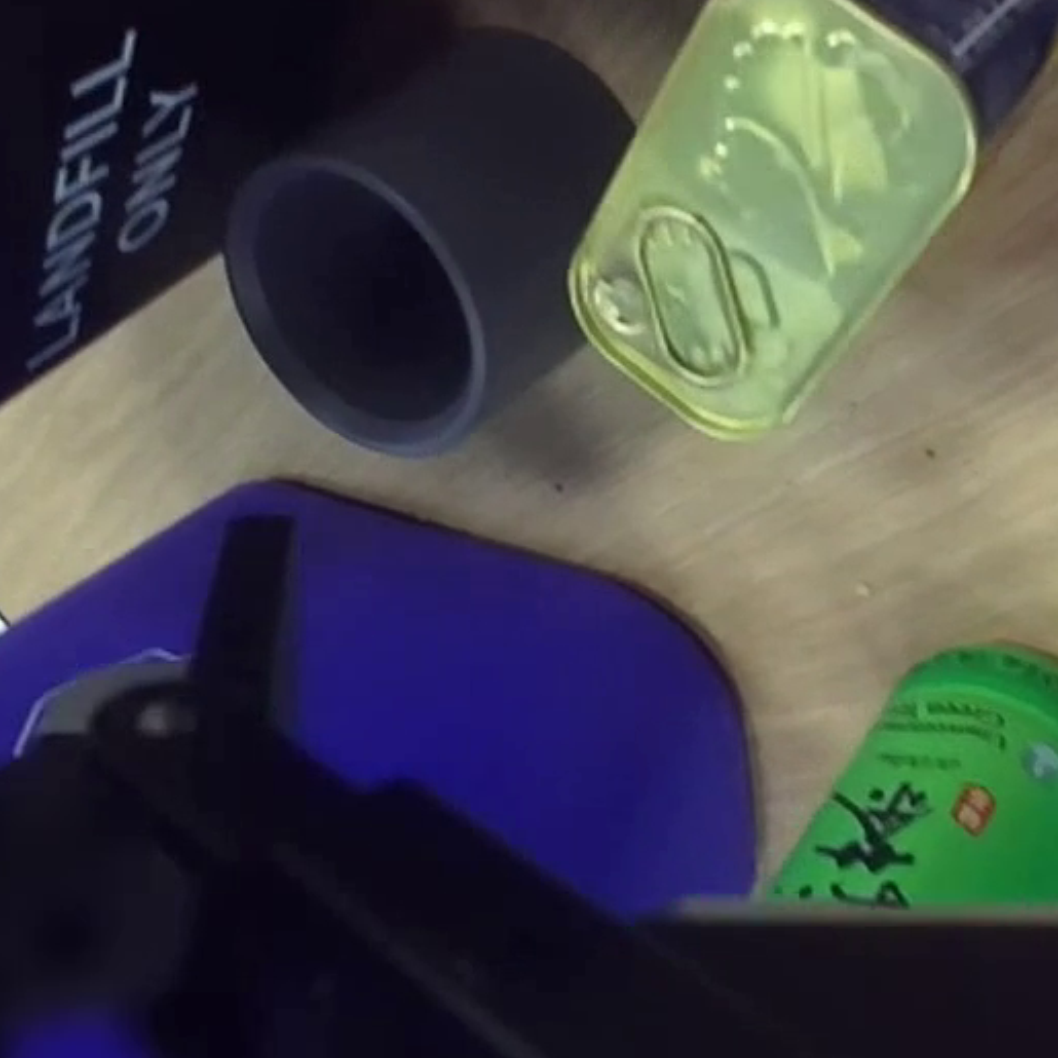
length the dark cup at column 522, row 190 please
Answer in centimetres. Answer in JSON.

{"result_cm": 12.0}

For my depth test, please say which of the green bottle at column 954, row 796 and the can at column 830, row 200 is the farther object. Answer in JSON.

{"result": "green bottle"}

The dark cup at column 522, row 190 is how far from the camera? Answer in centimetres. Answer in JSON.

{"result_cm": 36.7}

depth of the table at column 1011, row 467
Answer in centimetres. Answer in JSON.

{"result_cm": 36.7}

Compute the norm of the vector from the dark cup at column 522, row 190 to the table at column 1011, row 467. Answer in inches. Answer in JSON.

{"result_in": 5.4}

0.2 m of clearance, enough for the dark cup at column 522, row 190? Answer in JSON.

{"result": true}

